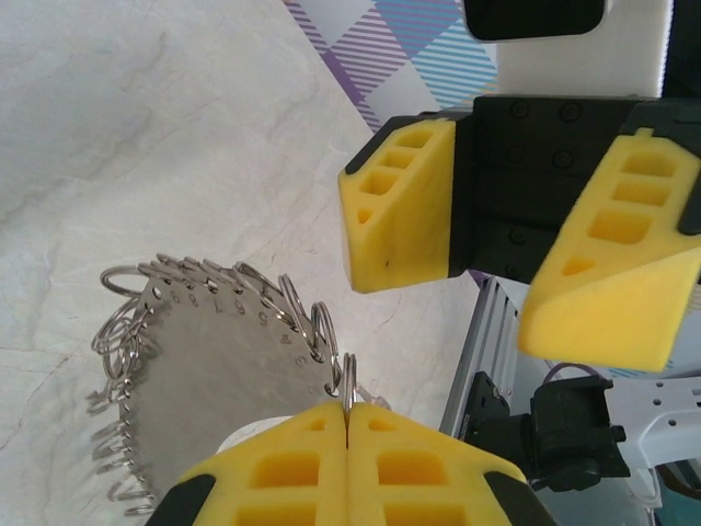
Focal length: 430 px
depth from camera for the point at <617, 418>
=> 14.3 inches
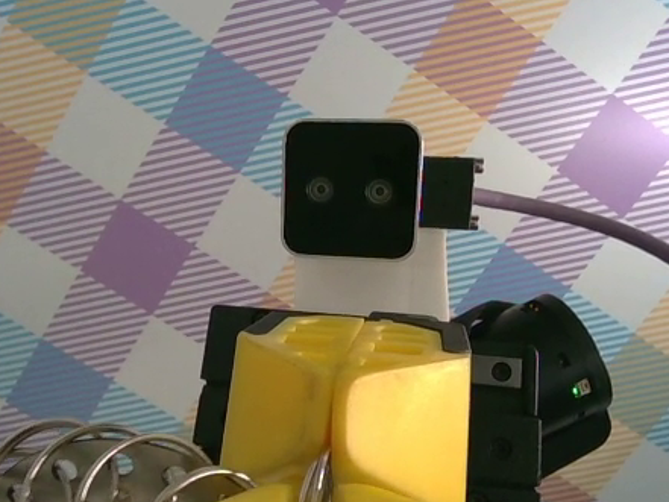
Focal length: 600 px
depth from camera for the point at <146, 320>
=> 24.5 inches
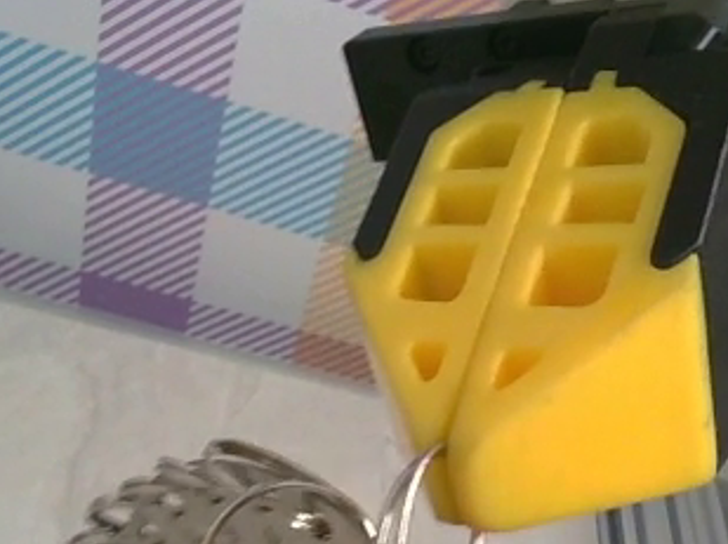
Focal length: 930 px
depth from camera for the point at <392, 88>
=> 6.9 inches
